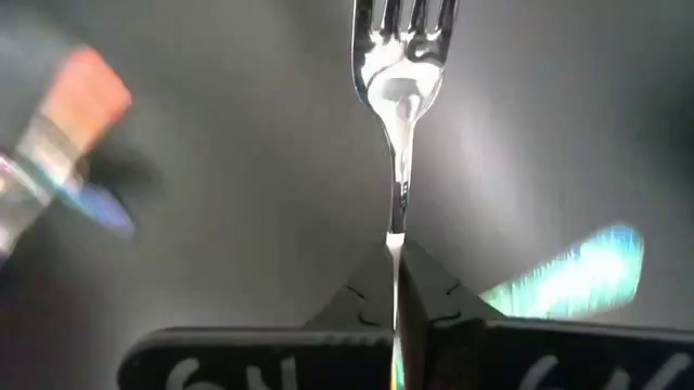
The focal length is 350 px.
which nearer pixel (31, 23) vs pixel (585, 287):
Pixel (585, 287)
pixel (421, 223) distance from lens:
20.7 cm
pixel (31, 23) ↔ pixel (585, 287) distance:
46.2 cm
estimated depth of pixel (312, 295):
21.7 cm
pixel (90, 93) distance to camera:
27.9 cm
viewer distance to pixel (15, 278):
27.5 cm
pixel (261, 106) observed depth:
24.2 cm
